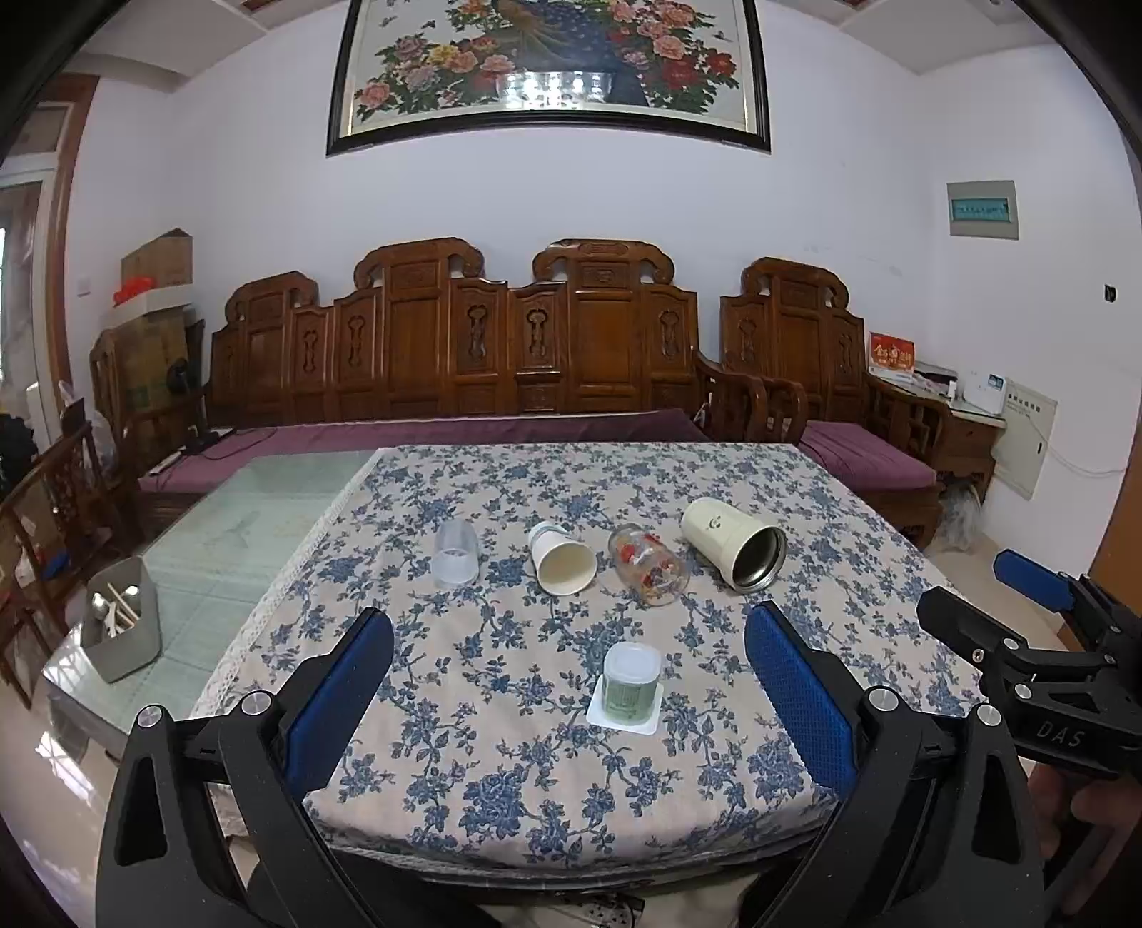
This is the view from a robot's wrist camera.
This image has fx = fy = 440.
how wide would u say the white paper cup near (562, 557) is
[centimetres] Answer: 7.0 cm
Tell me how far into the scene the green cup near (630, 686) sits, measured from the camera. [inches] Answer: 12.5 in
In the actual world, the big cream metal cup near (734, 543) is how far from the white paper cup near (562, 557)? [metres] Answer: 0.199 m
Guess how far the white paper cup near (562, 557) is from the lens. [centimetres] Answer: 50.0 cm
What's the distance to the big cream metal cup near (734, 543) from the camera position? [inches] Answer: 18.9 in
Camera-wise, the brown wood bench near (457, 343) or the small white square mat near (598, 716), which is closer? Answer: the small white square mat
